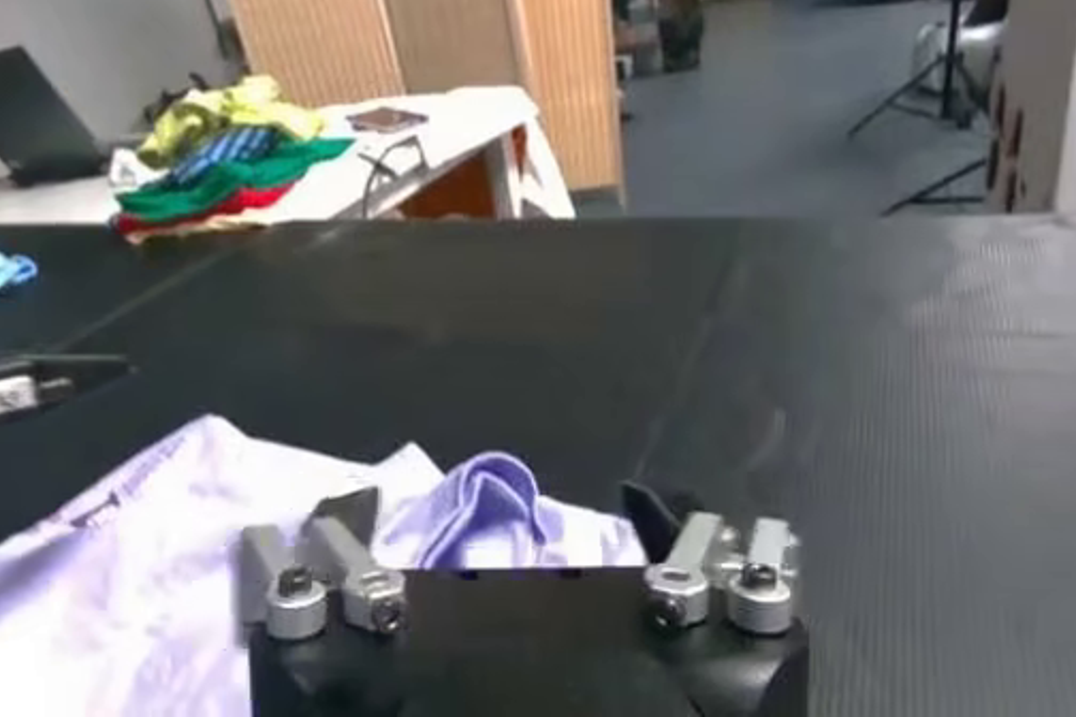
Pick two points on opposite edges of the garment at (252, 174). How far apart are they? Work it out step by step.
True size ≈ 31.0 cm
Endpoints: (128, 213), (350, 144)
Apparent size = √((350 − 128)² + (213 − 144)²) = 232 px
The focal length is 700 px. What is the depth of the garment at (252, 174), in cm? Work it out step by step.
Distance = focal length × true size / apparent size = 700 × 31.0 / 232 = 93.5 cm
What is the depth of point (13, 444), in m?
0.48
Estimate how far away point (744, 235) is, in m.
0.49
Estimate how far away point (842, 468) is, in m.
0.29
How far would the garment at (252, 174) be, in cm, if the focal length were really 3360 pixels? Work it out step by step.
Distance = focal length × true size / apparent size = 3360 × 31.0 / 232 = 449.0 cm
